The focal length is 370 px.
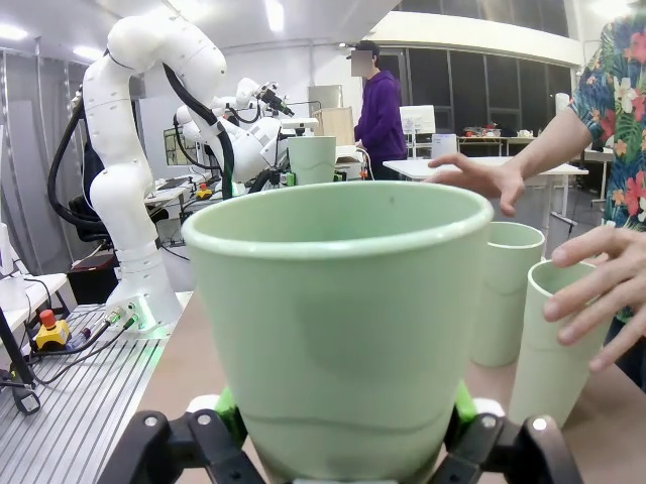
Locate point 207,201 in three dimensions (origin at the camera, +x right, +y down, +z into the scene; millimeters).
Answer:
(-769, -352, 2301)

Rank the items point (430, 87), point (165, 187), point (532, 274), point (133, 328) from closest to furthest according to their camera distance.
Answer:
point (532, 274) < point (133, 328) < point (165, 187) < point (430, 87)

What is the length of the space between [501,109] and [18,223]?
7.675 m

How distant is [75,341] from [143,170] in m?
0.463

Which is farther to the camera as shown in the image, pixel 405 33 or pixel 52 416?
pixel 405 33

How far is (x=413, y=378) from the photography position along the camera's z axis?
6.9cm

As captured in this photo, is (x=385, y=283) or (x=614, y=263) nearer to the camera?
(x=385, y=283)

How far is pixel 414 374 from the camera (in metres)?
0.068

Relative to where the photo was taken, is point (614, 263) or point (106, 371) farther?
point (106, 371)

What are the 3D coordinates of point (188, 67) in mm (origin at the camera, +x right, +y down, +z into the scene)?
(-289, -401, 665)

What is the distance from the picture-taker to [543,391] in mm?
261

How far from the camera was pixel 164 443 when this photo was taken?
8.0cm

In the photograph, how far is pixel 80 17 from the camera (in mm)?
2344

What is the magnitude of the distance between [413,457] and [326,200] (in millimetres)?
84

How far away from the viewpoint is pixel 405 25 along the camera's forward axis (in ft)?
16.382

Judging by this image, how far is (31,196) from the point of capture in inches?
117.25

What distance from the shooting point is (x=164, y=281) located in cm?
82.5

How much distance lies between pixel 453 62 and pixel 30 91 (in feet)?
21.167

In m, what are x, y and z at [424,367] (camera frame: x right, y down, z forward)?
(0.021, 0.023, 0.069)

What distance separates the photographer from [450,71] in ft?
18.433

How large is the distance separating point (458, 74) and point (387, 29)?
1.591 m

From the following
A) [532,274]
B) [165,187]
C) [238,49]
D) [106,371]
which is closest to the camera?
[532,274]

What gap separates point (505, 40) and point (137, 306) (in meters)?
6.715
